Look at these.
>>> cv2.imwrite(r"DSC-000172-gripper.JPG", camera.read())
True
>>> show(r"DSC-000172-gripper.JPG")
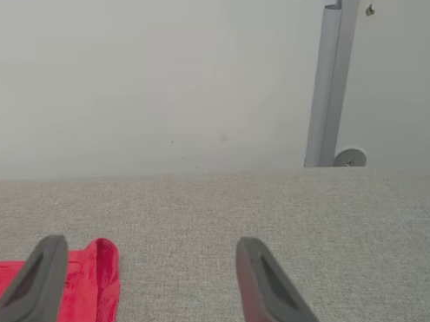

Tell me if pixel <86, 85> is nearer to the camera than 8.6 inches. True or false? false
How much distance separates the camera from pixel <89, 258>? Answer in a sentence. The depth is 9.9 inches.
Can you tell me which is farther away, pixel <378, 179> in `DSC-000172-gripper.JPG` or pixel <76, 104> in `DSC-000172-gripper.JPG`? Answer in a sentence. Pixel <76, 104> in `DSC-000172-gripper.JPG` is the more distant one.
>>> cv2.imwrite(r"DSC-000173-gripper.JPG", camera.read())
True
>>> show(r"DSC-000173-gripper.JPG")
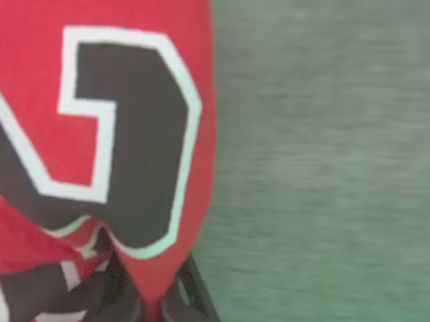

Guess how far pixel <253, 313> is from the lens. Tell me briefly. About 4.4 inches.
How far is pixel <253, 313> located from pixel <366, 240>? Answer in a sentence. That's roughly 1.3 inches.
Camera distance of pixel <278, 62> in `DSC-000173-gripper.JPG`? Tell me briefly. Close to 4.8 inches.
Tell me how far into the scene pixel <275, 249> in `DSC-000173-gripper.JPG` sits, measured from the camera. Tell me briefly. 4.5 inches or so.
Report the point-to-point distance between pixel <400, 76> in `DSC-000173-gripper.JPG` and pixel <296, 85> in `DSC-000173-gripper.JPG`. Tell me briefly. About 1.0 inches, straight-line.
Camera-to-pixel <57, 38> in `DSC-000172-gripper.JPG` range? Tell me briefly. 17.9 inches, roughly.
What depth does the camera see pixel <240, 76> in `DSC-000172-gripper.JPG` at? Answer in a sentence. Its depth is about 19.7 inches.
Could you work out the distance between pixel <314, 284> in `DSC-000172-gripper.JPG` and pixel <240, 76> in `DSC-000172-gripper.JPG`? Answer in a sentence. My estimate is 11.9 inches.
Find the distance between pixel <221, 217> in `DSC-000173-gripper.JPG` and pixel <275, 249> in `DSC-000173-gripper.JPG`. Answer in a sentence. They're about 0.6 inches apart.
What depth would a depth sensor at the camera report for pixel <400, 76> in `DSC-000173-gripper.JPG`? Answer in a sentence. It's about 4.8 inches away.
